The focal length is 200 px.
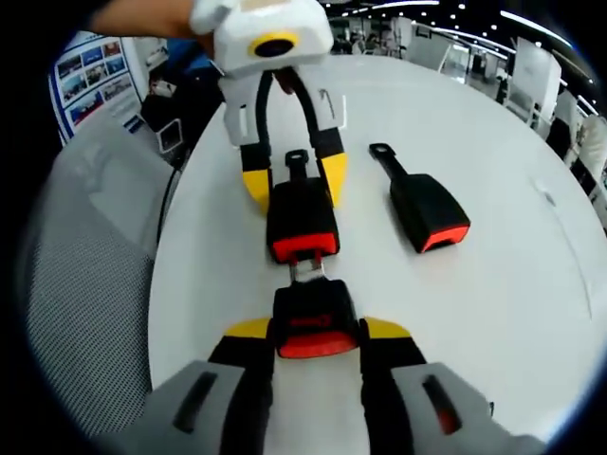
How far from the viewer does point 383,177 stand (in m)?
0.202

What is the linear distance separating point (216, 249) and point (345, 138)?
0.215m

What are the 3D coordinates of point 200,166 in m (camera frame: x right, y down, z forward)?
(-0.171, -0.103, 0.264)

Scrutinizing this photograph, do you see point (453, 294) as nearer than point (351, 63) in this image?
Yes

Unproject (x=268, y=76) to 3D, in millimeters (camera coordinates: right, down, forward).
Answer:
(-35, -129, 125)

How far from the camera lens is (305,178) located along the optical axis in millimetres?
175

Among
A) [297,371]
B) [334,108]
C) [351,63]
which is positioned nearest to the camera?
[297,371]

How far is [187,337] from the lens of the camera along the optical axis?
127mm

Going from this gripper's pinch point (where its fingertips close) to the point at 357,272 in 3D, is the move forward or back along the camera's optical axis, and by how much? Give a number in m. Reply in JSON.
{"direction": "forward", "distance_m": 0.021}

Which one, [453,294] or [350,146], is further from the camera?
[350,146]

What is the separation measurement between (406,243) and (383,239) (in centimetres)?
2.0

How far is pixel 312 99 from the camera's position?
13.1 centimetres

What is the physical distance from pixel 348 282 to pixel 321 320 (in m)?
0.046

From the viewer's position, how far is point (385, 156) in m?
0.214

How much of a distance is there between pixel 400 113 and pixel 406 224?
0.911 ft

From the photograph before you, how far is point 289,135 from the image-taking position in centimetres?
27.5

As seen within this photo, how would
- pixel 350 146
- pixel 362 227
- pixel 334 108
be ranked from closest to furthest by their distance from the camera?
pixel 334 108 → pixel 362 227 → pixel 350 146

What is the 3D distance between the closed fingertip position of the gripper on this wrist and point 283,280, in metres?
0.044

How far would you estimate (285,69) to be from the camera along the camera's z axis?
4.83 inches

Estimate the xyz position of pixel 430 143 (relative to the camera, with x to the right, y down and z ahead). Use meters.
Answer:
(0.176, -0.132, 0.237)

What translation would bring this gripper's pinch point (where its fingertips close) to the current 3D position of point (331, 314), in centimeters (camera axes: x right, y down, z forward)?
(0.8, -1.5, -1.7)

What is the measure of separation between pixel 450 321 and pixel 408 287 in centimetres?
4.7

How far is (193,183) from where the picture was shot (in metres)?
0.241

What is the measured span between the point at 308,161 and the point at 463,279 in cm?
20.6

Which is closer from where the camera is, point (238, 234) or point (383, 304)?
point (383, 304)

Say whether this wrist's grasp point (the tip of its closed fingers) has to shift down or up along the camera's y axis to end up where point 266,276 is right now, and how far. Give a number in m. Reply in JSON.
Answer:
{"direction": "up", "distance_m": 0.027}

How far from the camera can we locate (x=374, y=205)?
181mm
